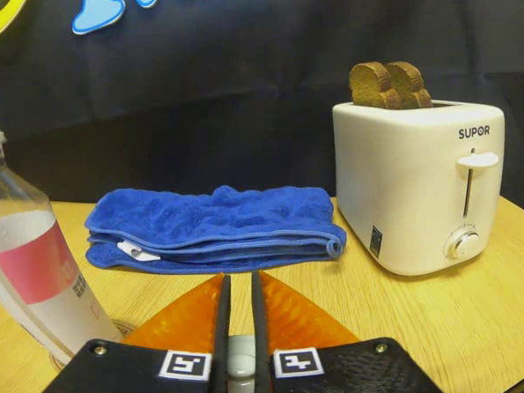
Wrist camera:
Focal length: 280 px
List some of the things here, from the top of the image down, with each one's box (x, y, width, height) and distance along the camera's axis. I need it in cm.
1. brown bread slice: [349, 62, 52, 47], 25.7 cm
2. brown bread slice: [385, 62, 47, 47], 23.9 cm
3. white toaster: [332, 100, 173, 175], 17.5 cm
4. blue towel: [85, 186, 260, 88], 29.3 cm

